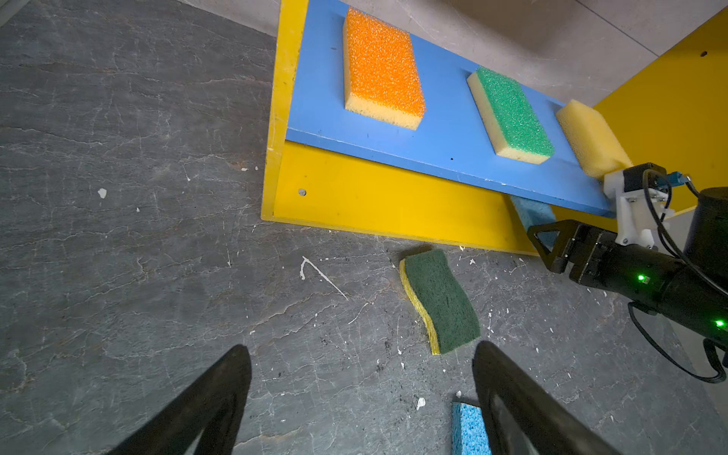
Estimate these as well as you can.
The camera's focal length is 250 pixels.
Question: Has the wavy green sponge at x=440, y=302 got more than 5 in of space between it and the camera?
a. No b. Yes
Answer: b.

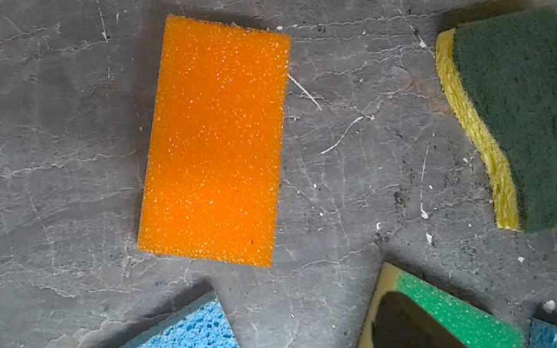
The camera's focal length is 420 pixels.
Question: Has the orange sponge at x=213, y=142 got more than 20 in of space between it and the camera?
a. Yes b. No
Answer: b.

